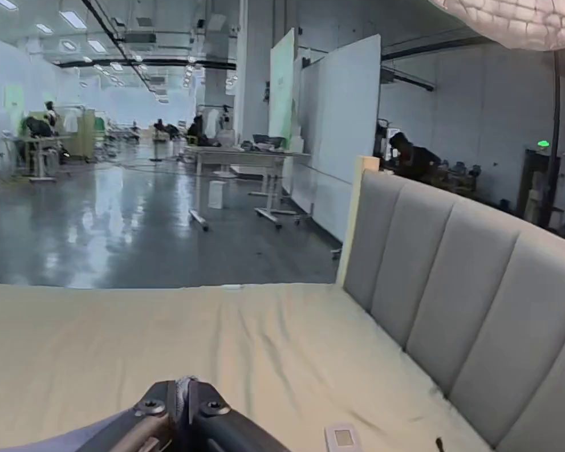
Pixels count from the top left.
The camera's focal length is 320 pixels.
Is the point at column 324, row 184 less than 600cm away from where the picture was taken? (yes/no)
yes

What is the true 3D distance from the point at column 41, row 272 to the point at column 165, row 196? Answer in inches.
88.3in

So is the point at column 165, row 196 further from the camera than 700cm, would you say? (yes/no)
no

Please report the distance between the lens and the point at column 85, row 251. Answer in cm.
203.5cm

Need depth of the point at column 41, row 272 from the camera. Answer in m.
1.619m

